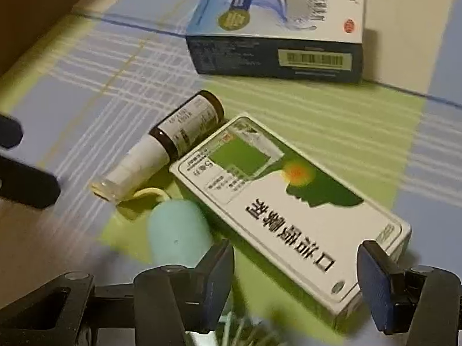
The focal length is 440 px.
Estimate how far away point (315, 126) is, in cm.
27.9
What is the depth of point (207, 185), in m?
0.22
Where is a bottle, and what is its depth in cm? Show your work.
Position in the image: (187, 125)
Endpoints: (98, 196), (219, 100)
Size in pixels = √((219 − 98)² + (196 − 100)²) = 154 px
Actual size ≈ 9.5 cm
Distance from the camera = focal length × actual size / size in pixels = 440 × 9.5 / 154 = 27.1 cm
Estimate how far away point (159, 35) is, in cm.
34.4
